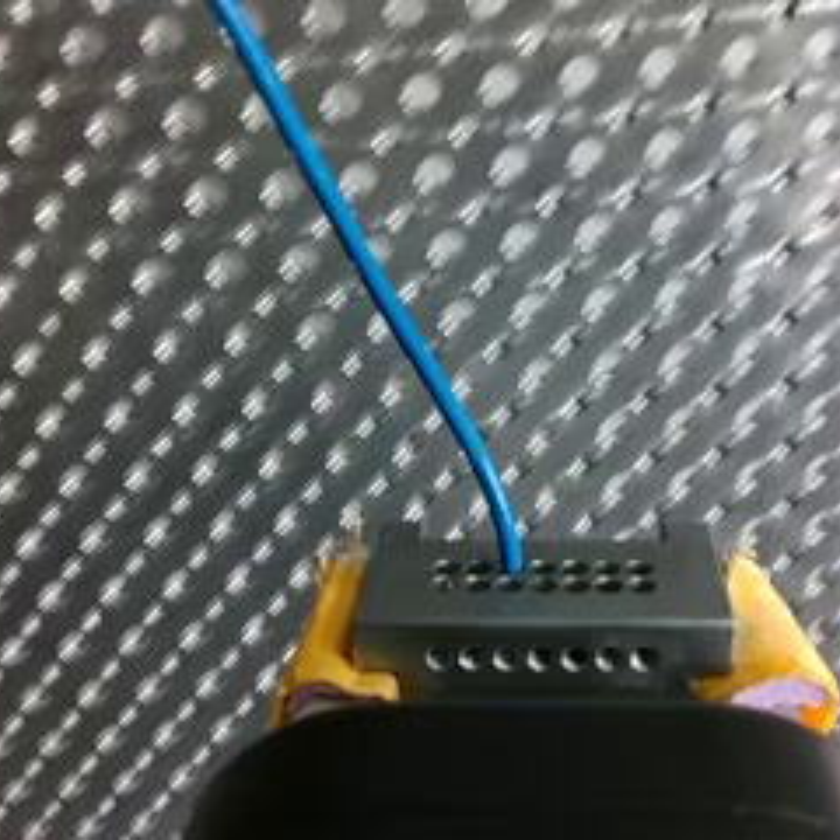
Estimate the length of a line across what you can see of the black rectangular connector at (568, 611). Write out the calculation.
True span ≈ 4.1 cm
Opposite edges: (354, 614), (729, 609)
Span in the image = √((729 - 354)² + (614 - 609)²) = 375 px
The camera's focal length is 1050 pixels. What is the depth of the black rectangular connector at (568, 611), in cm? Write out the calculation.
Distance from the camera = focal length × true span / span in the image = 1050 × 4.1 / 375 = 11.5 cm
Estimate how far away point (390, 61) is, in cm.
26.0
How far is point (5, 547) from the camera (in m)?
0.325
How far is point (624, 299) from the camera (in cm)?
28.8
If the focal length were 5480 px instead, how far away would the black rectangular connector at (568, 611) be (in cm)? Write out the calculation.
Distance from the camera = focal length × true span / span in the image = 5480 × 4.1 / 375 = 59.9 cm
